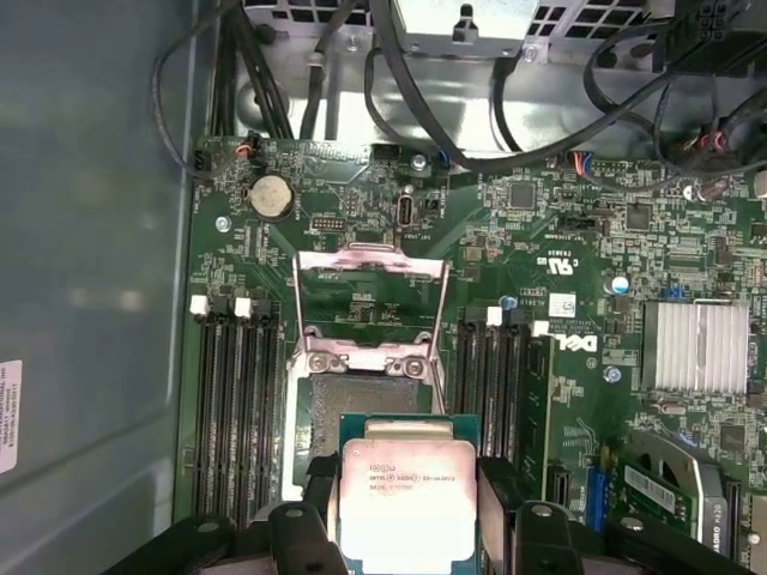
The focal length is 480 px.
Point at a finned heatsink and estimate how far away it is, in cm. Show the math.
Position in the image: (696, 342)
Edges: (643, 345), (746, 349)
Apparent span = sqrt((746 - 643)^2 + (349 - 345)^2) = 103 px
Physical span: about 5.0 cm
Distance from the camera = focal length * physical span / apparent span = 480 * 5.0 / 103 = 23.3 cm
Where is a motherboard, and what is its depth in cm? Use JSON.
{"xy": [368, 278], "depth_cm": 23.5}
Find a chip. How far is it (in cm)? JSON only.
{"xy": [523, 191], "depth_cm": 23.5}
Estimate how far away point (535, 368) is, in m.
0.216
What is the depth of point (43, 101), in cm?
13.4
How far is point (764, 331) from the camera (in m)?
0.234
